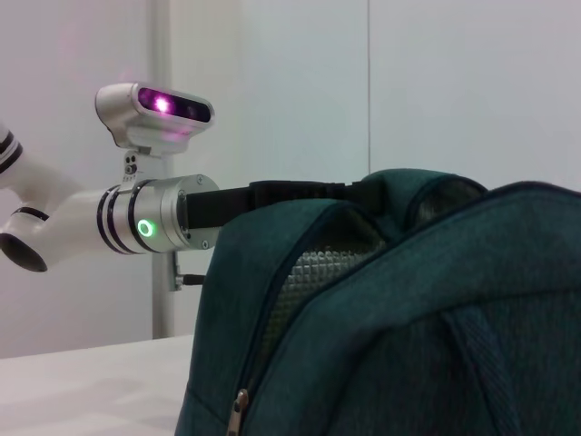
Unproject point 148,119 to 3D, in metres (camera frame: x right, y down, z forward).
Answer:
(-0.102, -0.069, 0.380)

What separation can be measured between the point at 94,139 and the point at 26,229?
0.794 meters

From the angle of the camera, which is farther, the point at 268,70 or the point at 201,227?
the point at 268,70

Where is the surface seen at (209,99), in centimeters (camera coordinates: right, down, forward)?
(-17.2, -23.7, 108.6)

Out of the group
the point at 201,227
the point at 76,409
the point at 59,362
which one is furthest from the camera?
the point at 59,362

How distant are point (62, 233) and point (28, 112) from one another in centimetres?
81.1

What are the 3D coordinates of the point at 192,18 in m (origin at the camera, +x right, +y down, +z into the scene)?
(-0.209, -0.406, 1.118)

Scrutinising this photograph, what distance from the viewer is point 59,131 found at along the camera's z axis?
112.4 centimetres

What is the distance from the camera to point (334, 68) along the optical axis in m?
0.794

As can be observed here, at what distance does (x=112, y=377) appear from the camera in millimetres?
603

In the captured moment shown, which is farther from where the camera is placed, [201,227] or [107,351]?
[107,351]

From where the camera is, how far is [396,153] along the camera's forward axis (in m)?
0.713

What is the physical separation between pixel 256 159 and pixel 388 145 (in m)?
0.312

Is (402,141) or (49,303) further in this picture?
(49,303)

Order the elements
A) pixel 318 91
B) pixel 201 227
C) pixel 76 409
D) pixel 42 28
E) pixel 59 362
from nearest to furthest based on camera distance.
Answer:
1. pixel 201 227
2. pixel 76 409
3. pixel 59 362
4. pixel 318 91
5. pixel 42 28

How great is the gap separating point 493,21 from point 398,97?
14.8 centimetres

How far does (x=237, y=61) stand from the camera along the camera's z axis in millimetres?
996

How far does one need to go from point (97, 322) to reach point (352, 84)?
76.8 centimetres

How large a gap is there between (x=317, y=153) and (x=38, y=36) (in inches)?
25.76

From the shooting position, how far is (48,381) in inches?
23.31

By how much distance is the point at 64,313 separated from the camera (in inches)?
45.37

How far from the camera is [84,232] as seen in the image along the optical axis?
398 millimetres

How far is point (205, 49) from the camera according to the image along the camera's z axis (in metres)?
1.084
